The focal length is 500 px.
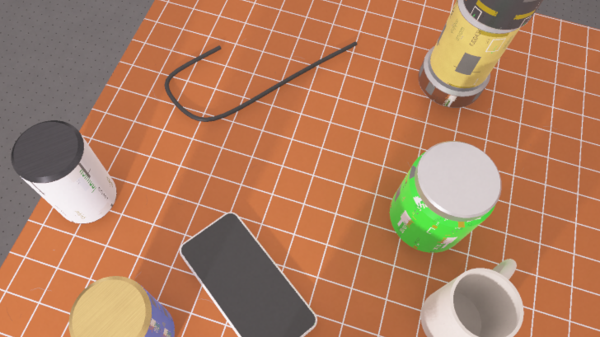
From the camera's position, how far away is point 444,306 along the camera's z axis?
18.28 inches

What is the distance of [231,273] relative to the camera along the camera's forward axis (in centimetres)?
53.5

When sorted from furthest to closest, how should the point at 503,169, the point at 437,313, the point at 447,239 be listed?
1. the point at 503,169
2. the point at 447,239
3. the point at 437,313

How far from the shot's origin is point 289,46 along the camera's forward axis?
0.679 meters

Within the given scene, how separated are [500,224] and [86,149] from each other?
0.459 metres

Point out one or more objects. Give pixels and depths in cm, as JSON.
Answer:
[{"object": "phone", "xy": [248, 288], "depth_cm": 52.9}, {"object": "jar", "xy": [445, 196], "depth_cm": 47.3}, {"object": "can", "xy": [121, 324], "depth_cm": 39.9}]

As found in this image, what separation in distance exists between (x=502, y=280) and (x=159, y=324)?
312 mm

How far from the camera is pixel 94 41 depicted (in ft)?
5.380

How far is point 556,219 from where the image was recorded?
0.594m

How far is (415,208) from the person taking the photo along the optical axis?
0.495m

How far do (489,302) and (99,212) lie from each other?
42.1 cm

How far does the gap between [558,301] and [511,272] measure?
120 mm

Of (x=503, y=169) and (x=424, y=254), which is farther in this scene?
(x=503, y=169)

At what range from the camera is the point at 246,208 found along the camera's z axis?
576 millimetres

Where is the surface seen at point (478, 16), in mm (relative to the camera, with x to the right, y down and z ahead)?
(182, -155, 515)

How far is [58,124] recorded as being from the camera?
0.471 m

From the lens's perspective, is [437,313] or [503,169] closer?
[437,313]

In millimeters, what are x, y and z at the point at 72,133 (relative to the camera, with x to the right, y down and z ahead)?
(-215, -33, 468)
